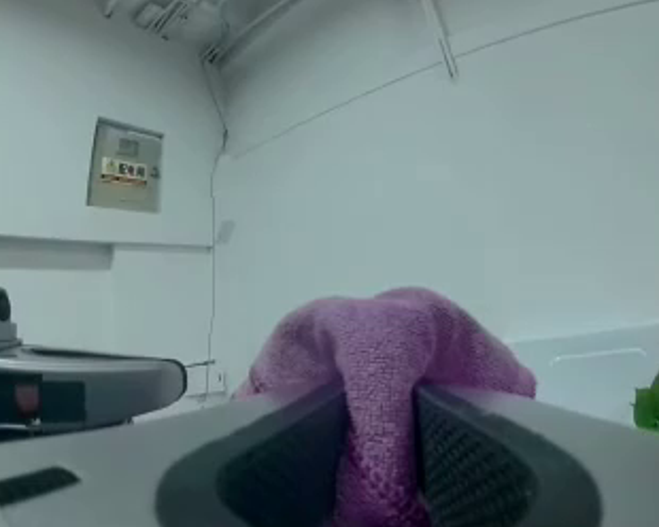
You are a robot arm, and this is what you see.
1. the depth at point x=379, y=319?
Roughly 10.5 cm
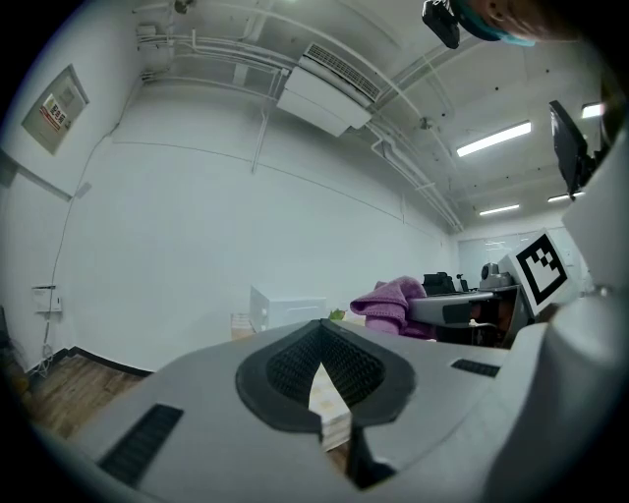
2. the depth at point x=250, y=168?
Roughly 127.2 cm
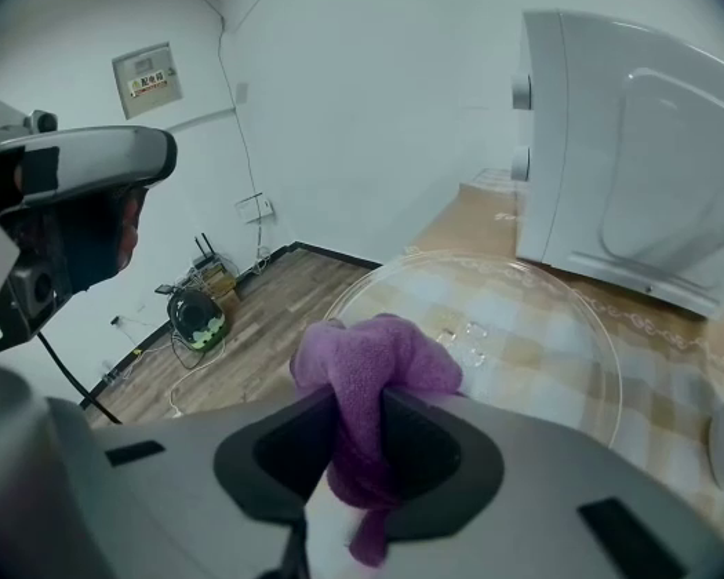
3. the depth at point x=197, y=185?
Roughly 131.9 cm
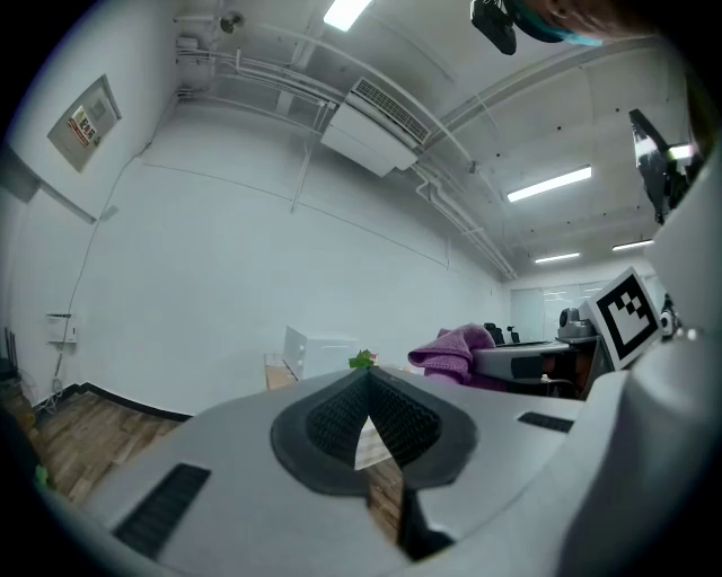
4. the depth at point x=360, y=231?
Roughly 189.4 cm
